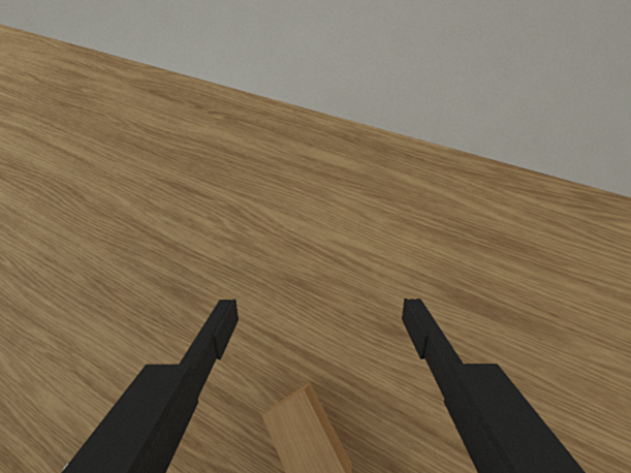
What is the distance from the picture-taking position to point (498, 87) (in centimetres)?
134.3

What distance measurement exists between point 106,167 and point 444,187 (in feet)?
1.403

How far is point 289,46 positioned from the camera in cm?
164.5

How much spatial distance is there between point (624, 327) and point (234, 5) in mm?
2468

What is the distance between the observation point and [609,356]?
0.215 metres

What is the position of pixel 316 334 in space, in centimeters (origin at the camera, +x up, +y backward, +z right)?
(-9.4, -25.2, 0.1)

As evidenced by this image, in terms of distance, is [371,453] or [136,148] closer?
[371,453]

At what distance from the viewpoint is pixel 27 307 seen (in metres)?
0.306

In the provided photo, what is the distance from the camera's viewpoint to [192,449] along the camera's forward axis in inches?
9.24

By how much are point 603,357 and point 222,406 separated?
13.00 inches

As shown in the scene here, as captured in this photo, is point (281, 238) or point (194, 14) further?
point (194, 14)

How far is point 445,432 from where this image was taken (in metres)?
0.213

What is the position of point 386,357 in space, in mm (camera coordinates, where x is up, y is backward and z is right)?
(-111, -237, 65)

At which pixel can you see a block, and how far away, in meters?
[308,442], 0.198 meters

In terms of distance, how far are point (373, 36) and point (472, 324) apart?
6.051 ft

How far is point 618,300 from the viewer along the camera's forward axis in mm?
227

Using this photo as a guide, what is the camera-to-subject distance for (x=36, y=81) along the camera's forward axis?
17.36 inches

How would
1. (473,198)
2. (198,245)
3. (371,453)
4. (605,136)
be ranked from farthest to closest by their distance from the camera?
1. (605,136)
2. (198,245)
3. (473,198)
4. (371,453)
